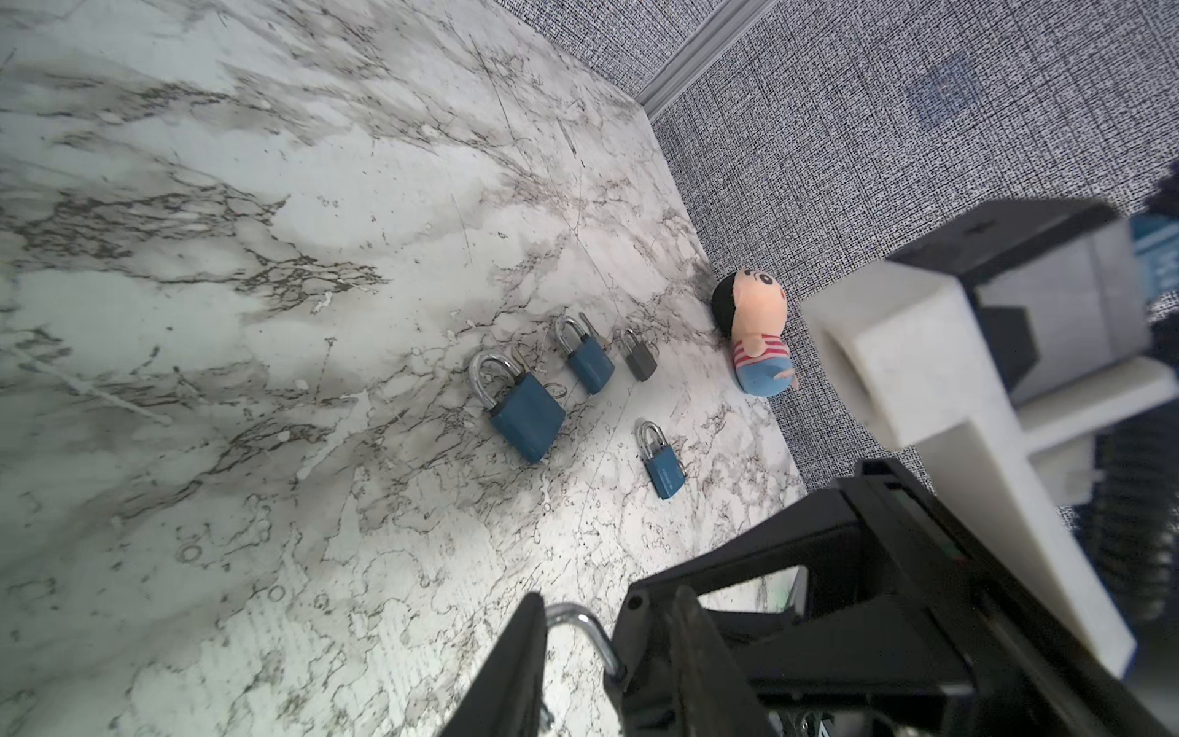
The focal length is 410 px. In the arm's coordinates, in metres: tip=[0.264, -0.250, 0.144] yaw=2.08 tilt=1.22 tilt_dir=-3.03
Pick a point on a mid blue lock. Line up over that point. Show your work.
Mid blue lock: at (525, 416)
Where the gripper would land: (604, 616)
Offset right in the picture ≈ 0.057 m, after correcting for the viewing angle (in raw pixels, the point is left of the landing spot)
Offset up in the picture ≈ 0.116 m
Picture right, in the arm's axes = (cos(yaw), sin(yaw)) = (cos(2.08), sin(2.08)) = (-0.487, 0.873)
Picture up, in the arm's axes = (-sin(yaw), cos(yaw)) = (-0.873, -0.487)
Move = offset right × picture right + offset up × picture up = 0.057 × (-0.487, 0.873) + 0.116 × (-0.873, -0.487) = (-0.129, -0.007) m
Target = tip + move = (0.264, -0.250) + (-0.129, -0.007) = (0.135, -0.257) m
Length of the move = √((-0.129)² + (-0.007)²) = 0.129 m
Lined up to begin with (within 0.02 m)? 0.129 ≥ 0.02, so no
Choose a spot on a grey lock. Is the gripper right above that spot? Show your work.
Grey lock: at (640, 359)
Where the gripper would land: (604, 616)
Offset right in the picture ≈ 0.184 m
Offset up in the picture ≈ 0.225 m
Picture right, in the arm's axes = (cos(yaw), sin(yaw)) = (cos(2.08), sin(2.08)) = (-0.487, 0.873)
Picture up, in the arm's axes = (-sin(yaw), cos(yaw)) = (-0.873, -0.487)
Move = offset right × picture right + offset up × picture up = 0.184 × (-0.487, 0.873) + 0.225 × (-0.873, -0.487) = (-0.286, 0.051) m
Target = tip + move = (0.264, -0.250) + (-0.286, 0.051) = (-0.022, -0.199) m
Length of the move = √((-0.286)² + 0.051²) = 0.291 m
Lined up (within 0.02 m)? 0.291 ≥ 0.02, so no
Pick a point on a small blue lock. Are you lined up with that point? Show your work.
Small blue lock: at (661, 462)
Where the gripper would land: (604, 616)
Offset right in the picture ≈ 0.203 m
Offset up in the picture ≈ 0.132 m
Picture right, in the arm's axes = (cos(yaw), sin(yaw)) = (cos(2.08), sin(2.08)) = (-0.487, 0.873)
Picture up, in the arm's axes = (-sin(yaw), cos(yaw)) = (-0.873, -0.487)
Move = offset right × picture right + offset up × picture up = 0.203 × (-0.487, 0.873) + 0.132 × (-0.873, -0.487) = (-0.214, 0.113) m
Target = tip + move = (0.264, -0.250) + (-0.214, 0.113) = (0.050, -0.137) m
Length of the move = √((-0.214)² + 0.113²) = 0.242 m
Lined up (within 0.02 m)? 0.242 ≥ 0.02, so no
